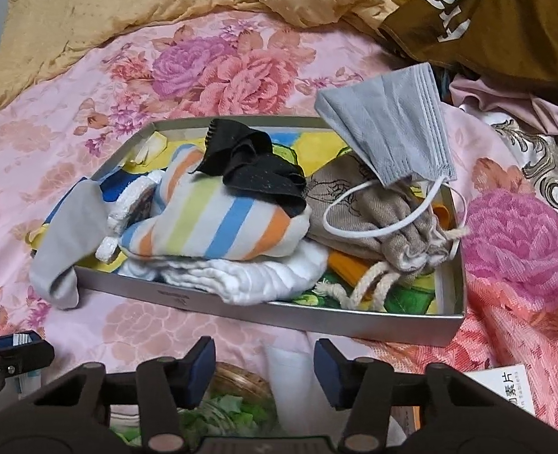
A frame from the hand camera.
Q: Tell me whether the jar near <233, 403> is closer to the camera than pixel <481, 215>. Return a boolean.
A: True
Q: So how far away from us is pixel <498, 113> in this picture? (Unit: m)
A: 0.338 m.
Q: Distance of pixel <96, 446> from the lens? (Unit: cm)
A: 4.4 cm.
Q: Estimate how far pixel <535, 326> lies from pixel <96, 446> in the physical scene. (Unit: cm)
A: 25.1 cm.
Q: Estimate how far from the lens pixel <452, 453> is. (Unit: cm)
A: 4.4 cm.
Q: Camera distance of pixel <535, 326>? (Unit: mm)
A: 175 mm.
